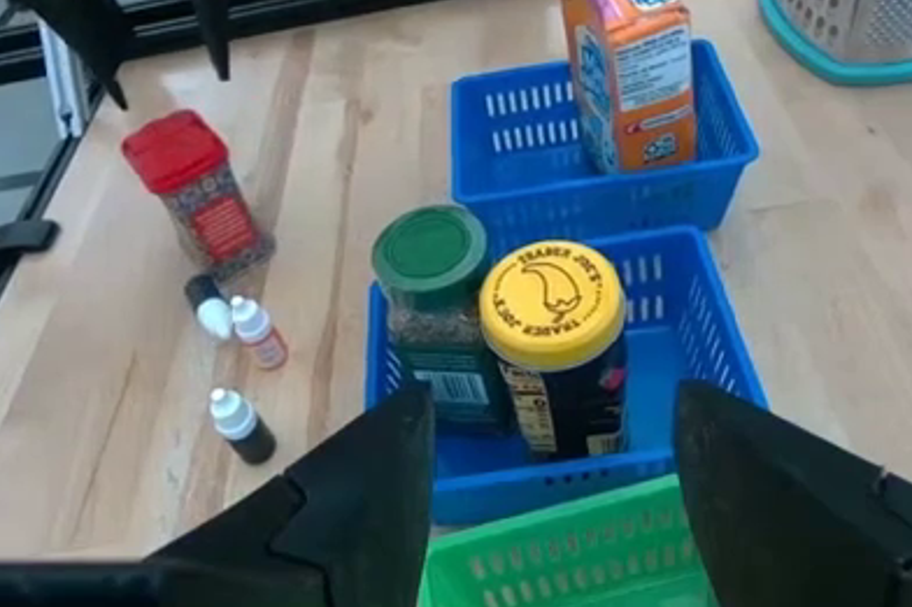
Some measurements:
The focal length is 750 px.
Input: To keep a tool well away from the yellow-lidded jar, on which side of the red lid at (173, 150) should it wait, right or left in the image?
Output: Left
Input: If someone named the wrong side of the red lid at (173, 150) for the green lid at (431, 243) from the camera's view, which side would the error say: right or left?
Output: Left
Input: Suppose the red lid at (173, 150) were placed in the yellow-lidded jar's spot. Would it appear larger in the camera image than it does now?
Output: Yes
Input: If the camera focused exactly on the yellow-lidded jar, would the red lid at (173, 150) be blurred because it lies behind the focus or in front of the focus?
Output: Behind the focus
